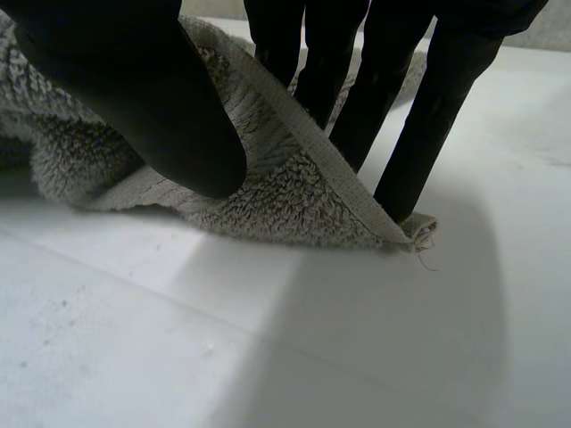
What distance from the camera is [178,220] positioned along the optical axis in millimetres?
160

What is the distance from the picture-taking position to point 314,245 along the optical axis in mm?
146

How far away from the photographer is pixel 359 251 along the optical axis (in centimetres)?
14.4

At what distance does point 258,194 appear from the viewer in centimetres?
14.2

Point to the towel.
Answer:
(268,196)
